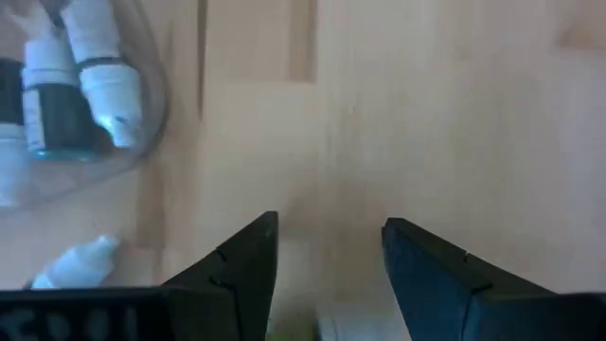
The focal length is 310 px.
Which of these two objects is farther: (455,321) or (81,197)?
(81,197)

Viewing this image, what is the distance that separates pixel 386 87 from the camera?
0.122 m

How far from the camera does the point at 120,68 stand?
109mm

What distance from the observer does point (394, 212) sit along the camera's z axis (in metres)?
0.116

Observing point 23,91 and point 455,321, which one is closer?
point 455,321

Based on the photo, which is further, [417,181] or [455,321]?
[417,181]

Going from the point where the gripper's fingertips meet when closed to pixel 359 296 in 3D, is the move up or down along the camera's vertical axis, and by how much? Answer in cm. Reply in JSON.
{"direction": "down", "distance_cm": 2.6}

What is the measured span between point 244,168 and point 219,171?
0.010 meters

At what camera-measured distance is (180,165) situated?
0.119m

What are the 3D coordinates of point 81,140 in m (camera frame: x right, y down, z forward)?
(-0.079, -0.012, 0.107)

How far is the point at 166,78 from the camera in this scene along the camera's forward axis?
0.123 meters

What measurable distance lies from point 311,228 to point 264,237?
0.035 m

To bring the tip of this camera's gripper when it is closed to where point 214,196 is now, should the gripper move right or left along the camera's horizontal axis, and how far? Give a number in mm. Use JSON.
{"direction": "left", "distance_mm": 45}

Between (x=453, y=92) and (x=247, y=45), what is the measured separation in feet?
0.278

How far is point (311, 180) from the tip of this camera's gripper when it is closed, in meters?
0.020

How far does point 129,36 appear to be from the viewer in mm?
124

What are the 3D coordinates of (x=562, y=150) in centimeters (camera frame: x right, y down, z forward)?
(10.0, -0.9, 11.8)

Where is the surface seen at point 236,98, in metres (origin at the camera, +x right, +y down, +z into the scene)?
(-0.028, -0.030, 0.122)

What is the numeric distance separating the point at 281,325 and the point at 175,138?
8.2 cm

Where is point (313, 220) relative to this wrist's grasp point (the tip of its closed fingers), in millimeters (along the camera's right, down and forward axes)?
(-7, -2, 6)

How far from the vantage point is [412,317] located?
0.276 feet

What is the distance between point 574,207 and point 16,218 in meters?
0.214

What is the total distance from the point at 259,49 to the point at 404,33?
0.059 metres

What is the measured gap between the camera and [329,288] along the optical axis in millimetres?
113

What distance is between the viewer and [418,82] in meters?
0.122
